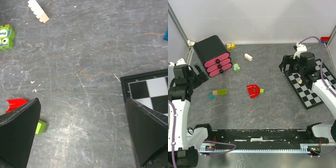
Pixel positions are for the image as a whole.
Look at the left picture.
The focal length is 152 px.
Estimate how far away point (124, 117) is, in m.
0.324
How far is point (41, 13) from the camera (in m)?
0.394
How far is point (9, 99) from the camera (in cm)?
38.4
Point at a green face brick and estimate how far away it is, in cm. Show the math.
Pixel: (4, 36)
Edge pixels: (3, 49), (7, 24)
Apparent span = √((7 - 3)² + (49 - 24)²) = 25 px
True span ≈ 7.3 cm
Depth = focal length × true span / apparent span = 152 × 7.3 / 25 = 44.4 cm
